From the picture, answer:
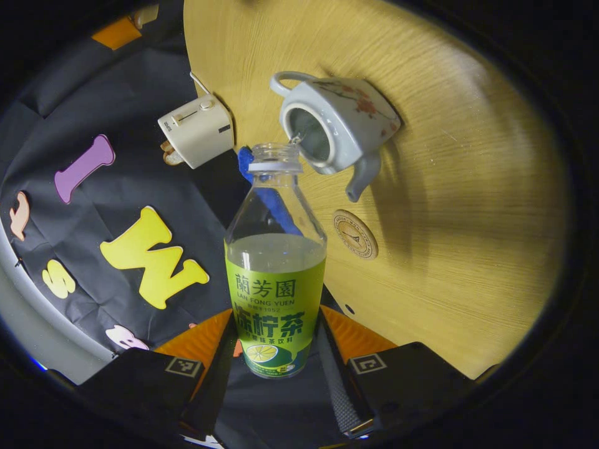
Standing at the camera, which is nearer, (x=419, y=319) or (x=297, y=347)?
(x=297, y=347)

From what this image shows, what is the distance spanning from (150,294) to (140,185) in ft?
1.361

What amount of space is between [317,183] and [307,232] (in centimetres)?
23.2

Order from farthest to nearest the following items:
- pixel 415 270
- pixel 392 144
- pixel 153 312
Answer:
1. pixel 153 312
2. pixel 415 270
3. pixel 392 144

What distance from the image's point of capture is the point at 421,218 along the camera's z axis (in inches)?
6.86

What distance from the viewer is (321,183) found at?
0.311m

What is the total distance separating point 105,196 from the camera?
0.408 meters

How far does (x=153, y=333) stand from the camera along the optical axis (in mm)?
537

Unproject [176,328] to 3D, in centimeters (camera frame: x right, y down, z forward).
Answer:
(-46.1, 46.1, 56.2)

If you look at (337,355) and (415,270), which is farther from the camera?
(415,270)

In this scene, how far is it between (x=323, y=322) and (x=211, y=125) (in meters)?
0.419

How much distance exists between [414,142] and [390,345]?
0.515 ft

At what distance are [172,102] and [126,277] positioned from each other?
70.3cm

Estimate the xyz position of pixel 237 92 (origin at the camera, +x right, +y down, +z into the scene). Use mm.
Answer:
(-105, -283, 283)

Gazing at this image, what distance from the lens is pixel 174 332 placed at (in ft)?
1.846

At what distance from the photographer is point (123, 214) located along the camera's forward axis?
443mm

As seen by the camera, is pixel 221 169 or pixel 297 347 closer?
pixel 297 347

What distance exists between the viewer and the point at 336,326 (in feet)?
0.352

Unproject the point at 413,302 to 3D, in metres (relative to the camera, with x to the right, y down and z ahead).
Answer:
(0.201, 0.147, 0.276)

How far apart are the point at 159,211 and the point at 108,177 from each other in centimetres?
25.4

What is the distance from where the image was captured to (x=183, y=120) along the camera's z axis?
0.297m

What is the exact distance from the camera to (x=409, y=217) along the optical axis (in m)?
0.190

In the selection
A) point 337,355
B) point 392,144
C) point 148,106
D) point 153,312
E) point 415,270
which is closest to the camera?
point 337,355
